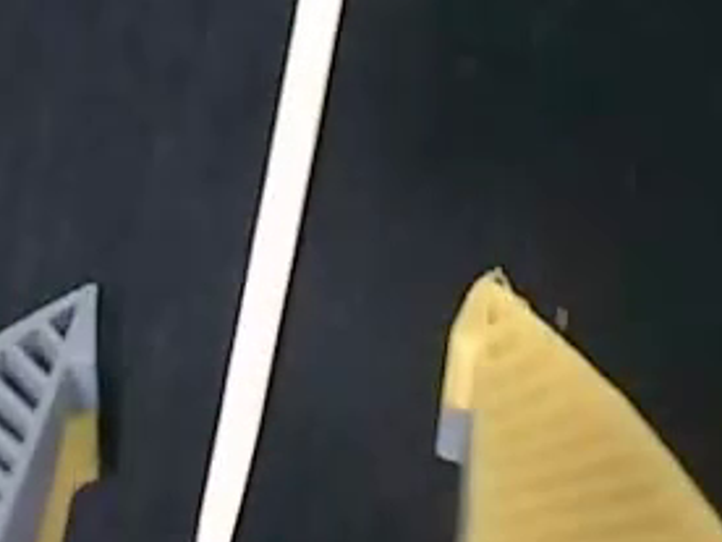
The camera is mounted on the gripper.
Distance of the point at (x=61, y=140) relative to the point at (x=338, y=524) (mm)? Answer: 71 mm
The point at (x=524, y=370) vs the point at (x=364, y=315): is the first one nearer the camera? Return a boolean. Answer: true
Please report the distance between the lens and the point at (x=508, y=213). Give it in mm. Answer: 173 mm
From where this photo was taken, how far away is the point at (x=61, y=140) (mm)? Answer: 161 mm
camera to the point at (x=338, y=524) distance pls
Give it in mm. Answer: 183 mm
At what distance from the camera does the point at (x=558, y=286) appear (mm)? Answer: 177 mm
